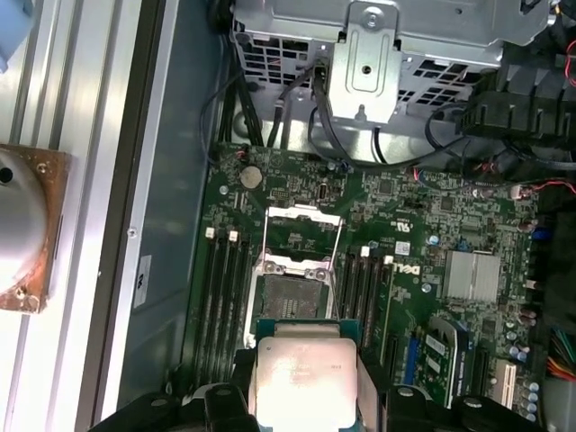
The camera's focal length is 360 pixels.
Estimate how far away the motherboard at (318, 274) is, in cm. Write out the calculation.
Physical size ≈ 30.2 cm
Opposite edges: (194, 263), (525, 294)
Apparent size = sqrt((525 - 194)^2 + (294 - 263)^2) = 332 px
Distance from the camera = focal length * physical size / apparent size = 360 * 30.2 / 332 = 32.7 cm
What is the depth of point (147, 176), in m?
0.177
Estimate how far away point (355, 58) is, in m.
0.248
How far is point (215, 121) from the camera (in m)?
0.336
